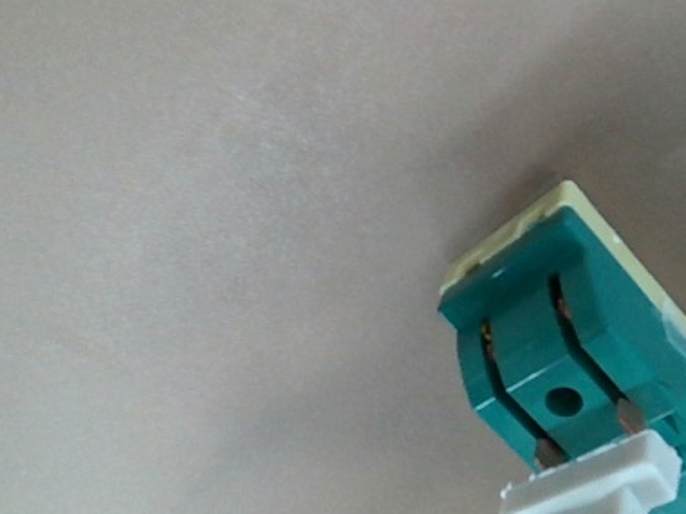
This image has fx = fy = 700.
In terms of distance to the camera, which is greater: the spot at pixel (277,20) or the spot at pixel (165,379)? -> The spot at pixel (165,379)
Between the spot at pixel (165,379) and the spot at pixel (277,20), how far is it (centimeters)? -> 13 cm
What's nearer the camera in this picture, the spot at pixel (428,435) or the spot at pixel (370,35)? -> The spot at pixel (370,35)
